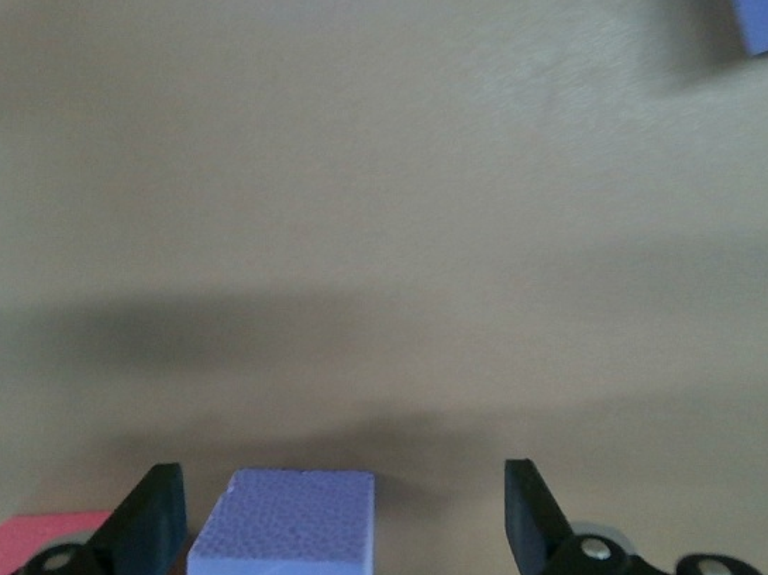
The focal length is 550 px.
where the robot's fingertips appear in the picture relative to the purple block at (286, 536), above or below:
above
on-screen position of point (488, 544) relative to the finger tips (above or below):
below
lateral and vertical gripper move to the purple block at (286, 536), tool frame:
left: 23 millimeters and down: 37 millimeters
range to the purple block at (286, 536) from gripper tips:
49 millimeters
